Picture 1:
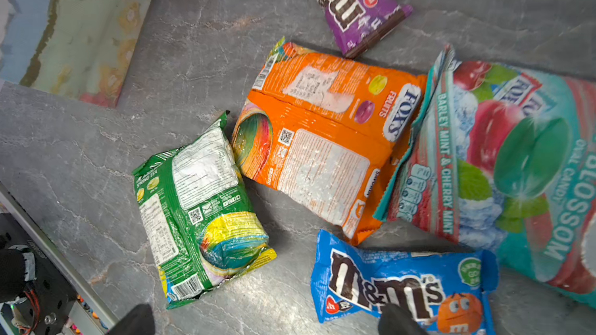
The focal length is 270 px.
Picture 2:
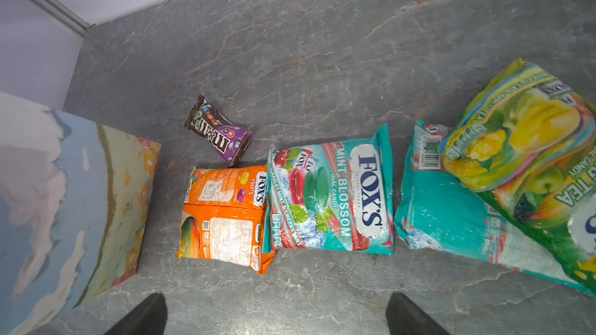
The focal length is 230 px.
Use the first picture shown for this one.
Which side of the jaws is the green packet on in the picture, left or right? left
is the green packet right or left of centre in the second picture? right
